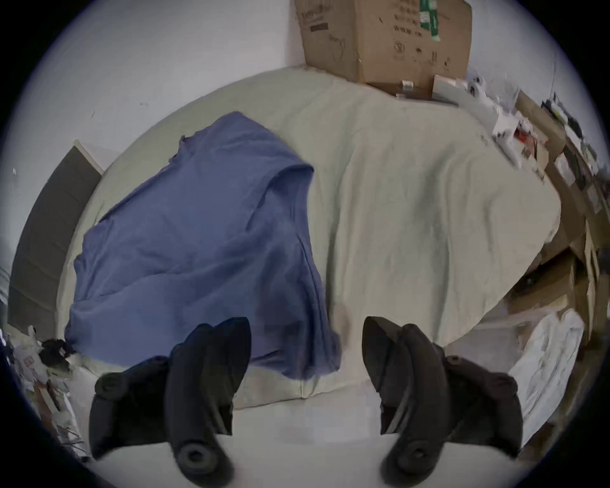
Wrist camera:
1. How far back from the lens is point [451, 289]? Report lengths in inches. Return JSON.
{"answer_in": 5.1}
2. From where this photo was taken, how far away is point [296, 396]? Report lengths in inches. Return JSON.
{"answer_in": 4.6}
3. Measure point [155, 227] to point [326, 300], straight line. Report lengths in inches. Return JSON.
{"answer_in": 10.8}
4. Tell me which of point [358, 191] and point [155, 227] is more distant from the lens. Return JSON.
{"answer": "point [155, 227]"}
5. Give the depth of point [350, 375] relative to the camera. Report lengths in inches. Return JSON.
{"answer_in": 4.7}
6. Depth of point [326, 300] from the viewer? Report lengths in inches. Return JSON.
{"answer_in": 5.8}
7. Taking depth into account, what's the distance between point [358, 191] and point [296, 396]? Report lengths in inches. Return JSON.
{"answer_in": 8.3}
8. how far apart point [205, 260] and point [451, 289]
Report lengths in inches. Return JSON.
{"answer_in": 9.9}
